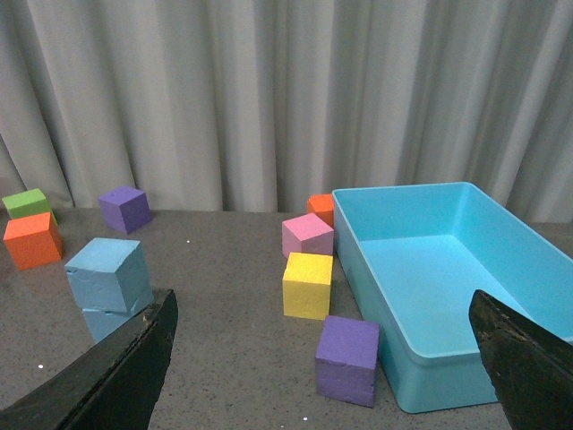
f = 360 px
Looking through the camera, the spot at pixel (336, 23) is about 0.56 meters away.
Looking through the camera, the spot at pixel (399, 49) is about 0.57 meters away.
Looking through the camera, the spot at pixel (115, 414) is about 0.07 meters away.
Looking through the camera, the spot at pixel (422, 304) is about 0.48 meters away.
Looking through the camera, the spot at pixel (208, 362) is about 0.41 meters away.
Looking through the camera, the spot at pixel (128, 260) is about 0.39 meters away.
